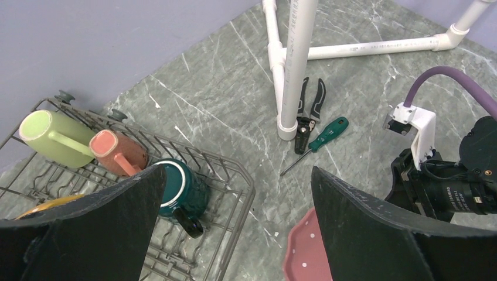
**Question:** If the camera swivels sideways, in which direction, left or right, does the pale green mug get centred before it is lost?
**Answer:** Left.

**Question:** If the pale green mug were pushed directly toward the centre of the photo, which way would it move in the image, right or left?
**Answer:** Right.

